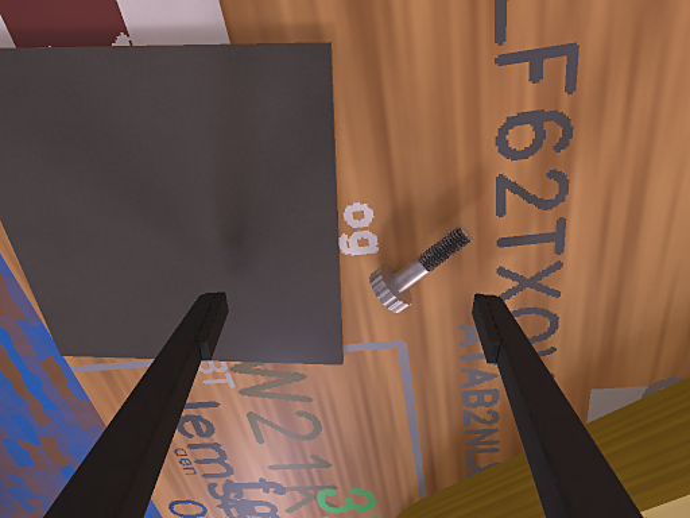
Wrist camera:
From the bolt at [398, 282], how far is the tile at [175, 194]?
~5.7cm

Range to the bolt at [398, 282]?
~11.7cm

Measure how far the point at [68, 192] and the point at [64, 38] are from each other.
~3.5cm

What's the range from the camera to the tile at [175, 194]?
~11.6cm

